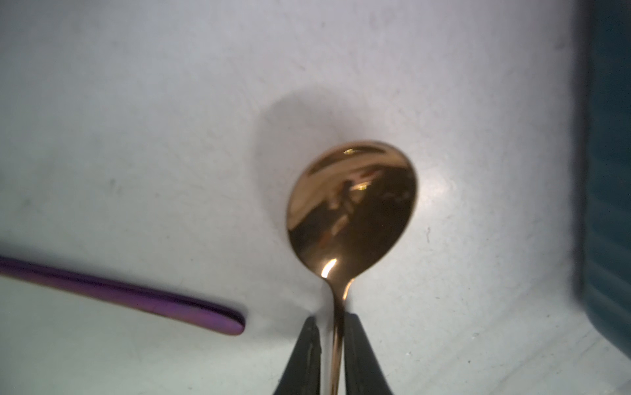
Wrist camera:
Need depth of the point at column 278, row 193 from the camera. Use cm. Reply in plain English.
From where the picture was taken, the point at column 278, row 193 is about 6.8 centimeters away.
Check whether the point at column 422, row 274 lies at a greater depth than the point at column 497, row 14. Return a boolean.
True
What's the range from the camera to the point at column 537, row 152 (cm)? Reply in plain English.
In camera coordinates, the point at column 537, row 152 has a depth of 7.7 centimeters.
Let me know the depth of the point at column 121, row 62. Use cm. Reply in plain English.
The camera's distance to the point at column 121, row 62 comes out to 5.0 centimeters.
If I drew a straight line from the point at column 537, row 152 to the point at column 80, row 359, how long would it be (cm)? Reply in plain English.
The vector from the point at column 537, row 152 to the point at column 80, row 359 has a length of 17.5 centimeters.
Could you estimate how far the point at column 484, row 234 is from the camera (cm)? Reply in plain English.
The point at column 484, row 234 lies at roughly 8.8 centimeters from the camera.
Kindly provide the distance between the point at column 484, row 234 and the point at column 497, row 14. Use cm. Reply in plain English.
The straight-line distance between the point at column 484, row 234 and the point at column 497, row 14 is 6.8 centimeters.
